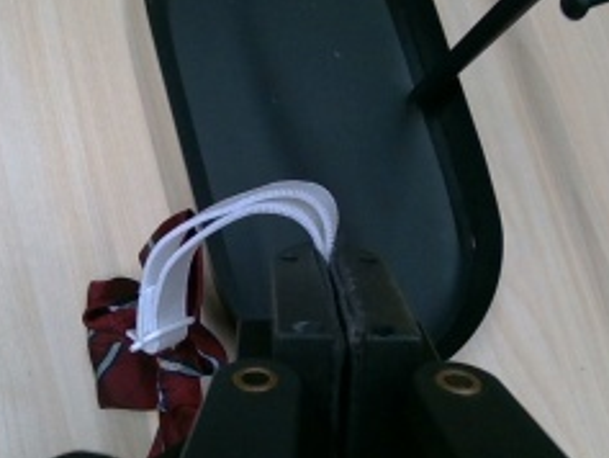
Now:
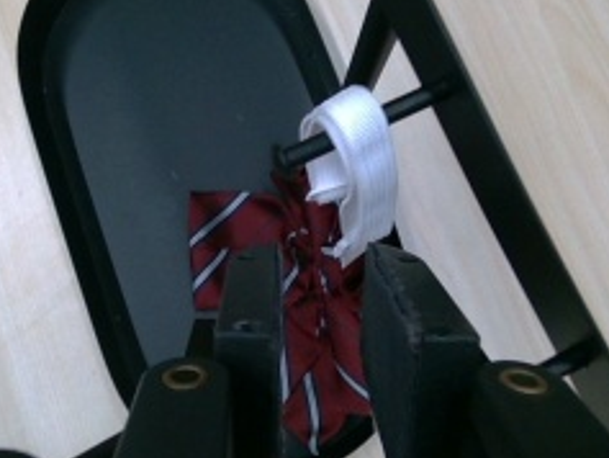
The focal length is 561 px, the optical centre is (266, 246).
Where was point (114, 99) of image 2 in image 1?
[218, 19]
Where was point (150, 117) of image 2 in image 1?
[251, 42]
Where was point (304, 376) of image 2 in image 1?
hidden
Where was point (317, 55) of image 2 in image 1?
[414, 6]
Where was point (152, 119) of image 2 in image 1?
[254, 44]
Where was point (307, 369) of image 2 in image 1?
hidden
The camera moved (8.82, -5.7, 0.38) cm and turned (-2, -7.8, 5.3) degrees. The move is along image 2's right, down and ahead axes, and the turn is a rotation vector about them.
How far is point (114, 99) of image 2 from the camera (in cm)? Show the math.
Match in image 1: (218, 19)
Lens distortion: small
Corrected for the turn = (218, 19) rotated by (2, 7.8, -5.3) degrees = (272, -1)
Shift in x = 272 − 114 = 158 px
Pixels from centre = 272 − 266 = 6 px
Depth = (focal length × move right − pixels from centre × move ahead) ÷ shift = (561 × 8.82 − 6 × 0.38) ÷ 158 = (4948.02 − 2.28) ÷ 158 = 4945.74 ÷ 158 = 31.3 cm
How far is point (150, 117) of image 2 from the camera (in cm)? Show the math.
Match in image 1: (251, 42)
Lens distortion: small
Corrected for the turn = (251, 42) rotated by (2, 7.8, -5.3) degrees = (308, 18)
Shift in x = 308 − 150 = 158 px
Pixels from centre = 308 − 266 = 42 px
Depth = (focal length × move right − pixels from centre × move ahead) ÷ shift = (561 × 8.82 − 42 × 0.38) ÷ 158 = (4948.02 − 15.96) ÷ 158 = 4932.06 ÷ 158 = 31.2 cm
